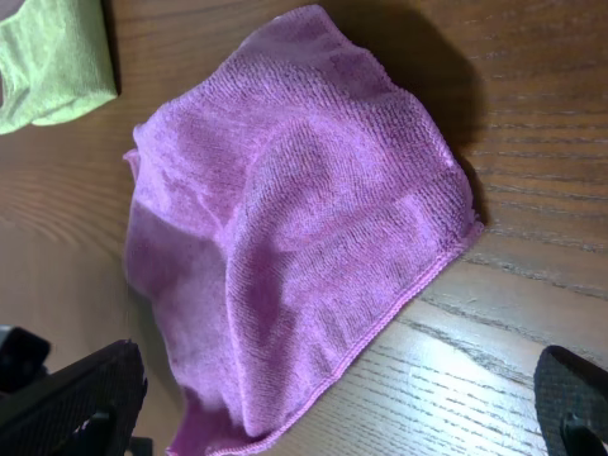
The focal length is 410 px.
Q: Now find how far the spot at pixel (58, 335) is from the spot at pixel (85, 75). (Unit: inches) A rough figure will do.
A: 13 in
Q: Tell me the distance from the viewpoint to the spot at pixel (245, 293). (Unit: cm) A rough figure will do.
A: 23 cm
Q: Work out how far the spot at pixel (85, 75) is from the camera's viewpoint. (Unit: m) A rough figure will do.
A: 0.35 m
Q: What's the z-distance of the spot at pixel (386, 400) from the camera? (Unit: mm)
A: 209 mm
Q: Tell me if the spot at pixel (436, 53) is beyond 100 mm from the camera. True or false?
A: true
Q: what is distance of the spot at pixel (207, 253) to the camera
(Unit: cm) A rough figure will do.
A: 29 cm
